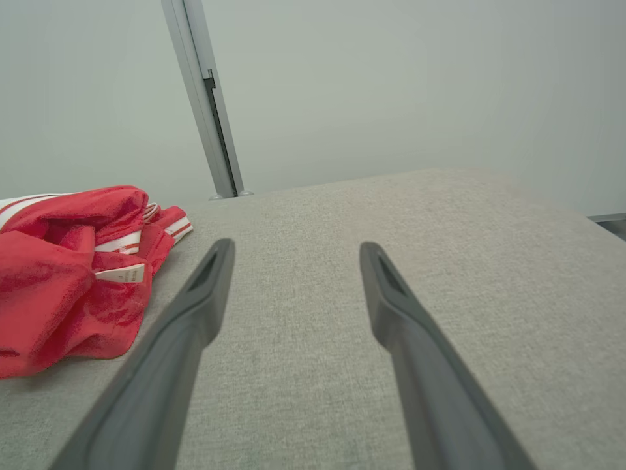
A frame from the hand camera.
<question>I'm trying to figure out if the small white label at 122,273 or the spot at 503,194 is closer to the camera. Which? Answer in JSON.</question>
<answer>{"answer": "small white label at 122,273"}</answer>
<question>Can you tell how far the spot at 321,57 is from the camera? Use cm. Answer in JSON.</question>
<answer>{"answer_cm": 57.1}</answer>
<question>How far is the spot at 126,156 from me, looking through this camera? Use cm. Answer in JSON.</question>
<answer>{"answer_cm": 64.2}</answer>
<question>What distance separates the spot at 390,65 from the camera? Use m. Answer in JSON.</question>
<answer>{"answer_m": 0.587}</answer>
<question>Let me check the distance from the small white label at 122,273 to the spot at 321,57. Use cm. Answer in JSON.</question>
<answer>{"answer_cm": 51.9}</answer>
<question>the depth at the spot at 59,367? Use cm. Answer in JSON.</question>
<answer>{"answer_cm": 20.7}</answer>
